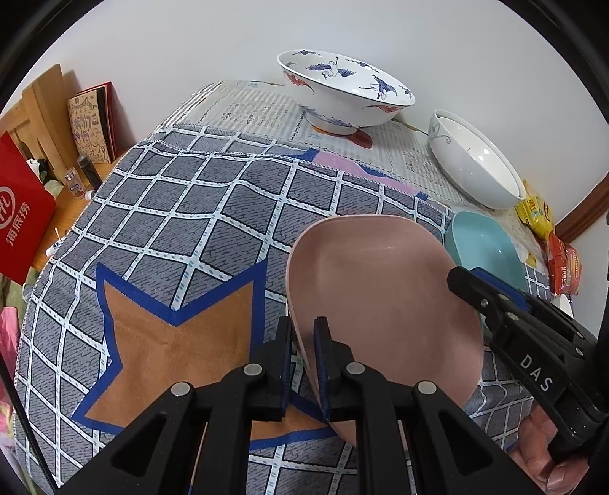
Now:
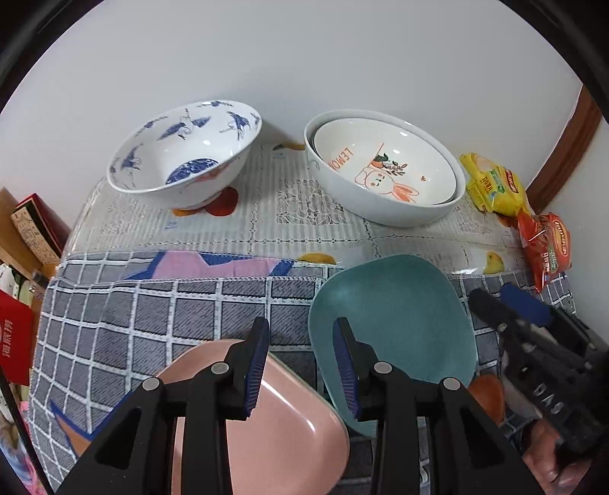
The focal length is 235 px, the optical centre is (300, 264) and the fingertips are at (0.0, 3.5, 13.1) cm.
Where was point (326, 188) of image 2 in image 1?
[446, 159]
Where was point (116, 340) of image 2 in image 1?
[258, 202]
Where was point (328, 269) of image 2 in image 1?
[448, 210]
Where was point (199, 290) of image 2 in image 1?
[364, 185]
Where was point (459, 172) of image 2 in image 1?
[522, 186]
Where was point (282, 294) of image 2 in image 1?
[424, 213]
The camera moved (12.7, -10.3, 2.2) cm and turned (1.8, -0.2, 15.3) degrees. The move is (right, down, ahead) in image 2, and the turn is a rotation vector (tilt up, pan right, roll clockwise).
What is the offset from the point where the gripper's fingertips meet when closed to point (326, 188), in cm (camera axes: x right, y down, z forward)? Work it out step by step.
Match in image 1: (446, 159)
Lens distortion: too large to triangulate
Depth by eye ≈ 22.4 cm
Right of the camera ≈ 2.6 cm
Down from the camera ≈ -7.6 cm
Offset = (right, down, depth) − fingertips = (2.6, -7.6, 22.4) − (0.0, 3.5, 13.1) = (2.6, -11.1, 9.3) cm
Between the fingers? no
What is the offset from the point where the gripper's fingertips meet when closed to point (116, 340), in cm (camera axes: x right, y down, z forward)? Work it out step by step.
Match in image 1: (258, 202)
Lens distortion: too large to triangulate
Depth by eye ≈ 15.8 cm
Right of the camera ≈ -17.1 cm
Down from the camera ≈ 7.0 cm
Offset = (right, down, depth) − fingertips = (-17.1, 7.0, 15.8) − (0.0, 3.5, 13.1) = (-17.1, 3.5, 2.7) cm
Between the fingers? no
